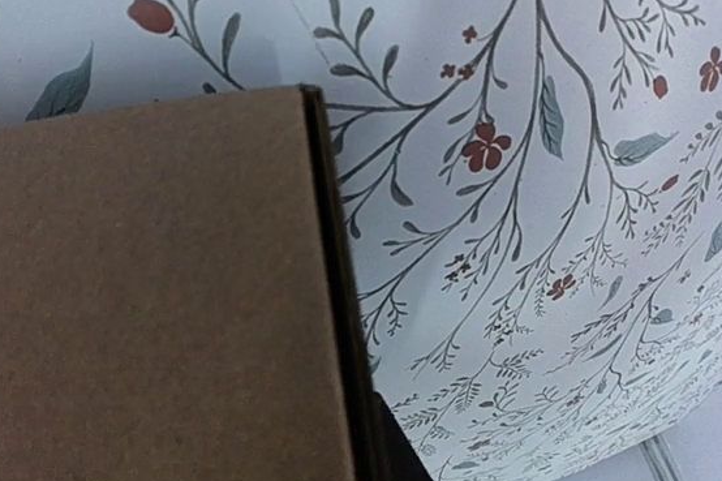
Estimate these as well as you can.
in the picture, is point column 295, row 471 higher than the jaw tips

No.

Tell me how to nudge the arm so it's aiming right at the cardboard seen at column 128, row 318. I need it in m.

0.026 m left and 0.048 m up.

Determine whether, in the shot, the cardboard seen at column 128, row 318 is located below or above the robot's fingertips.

Above.

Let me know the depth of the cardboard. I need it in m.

0.053 m.

